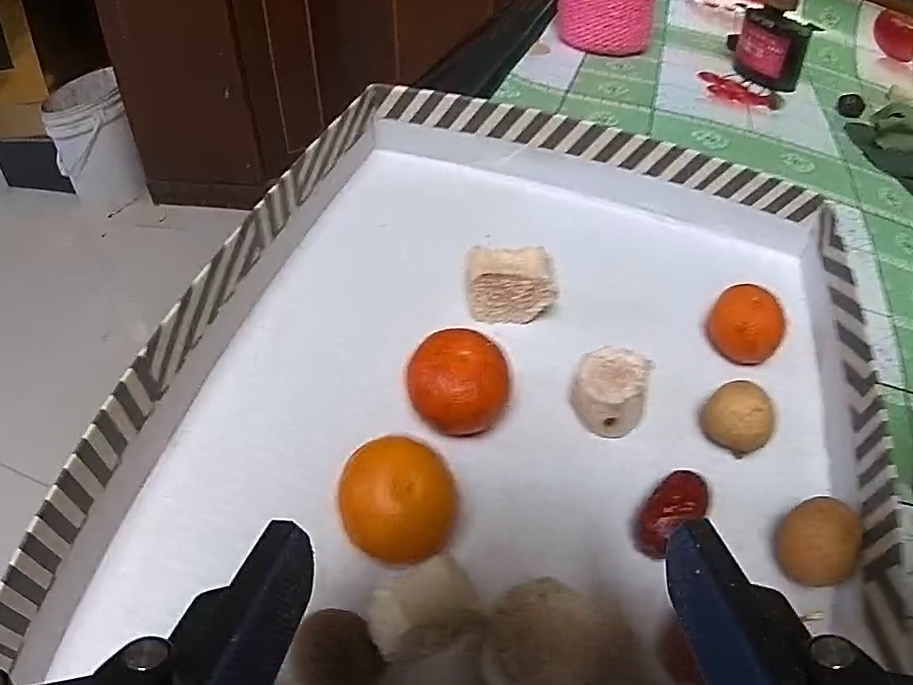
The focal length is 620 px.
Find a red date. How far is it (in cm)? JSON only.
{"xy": [671, 500], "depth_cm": 16.9}
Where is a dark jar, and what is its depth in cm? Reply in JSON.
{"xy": [771, 48], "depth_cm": 39.2}
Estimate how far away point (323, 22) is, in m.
1.24
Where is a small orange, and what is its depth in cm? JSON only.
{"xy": [746, 323], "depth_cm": 21.0}
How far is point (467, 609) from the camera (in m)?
0.14
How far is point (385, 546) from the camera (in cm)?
15.0
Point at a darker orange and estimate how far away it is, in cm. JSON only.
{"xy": [459, 380], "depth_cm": 17.8}
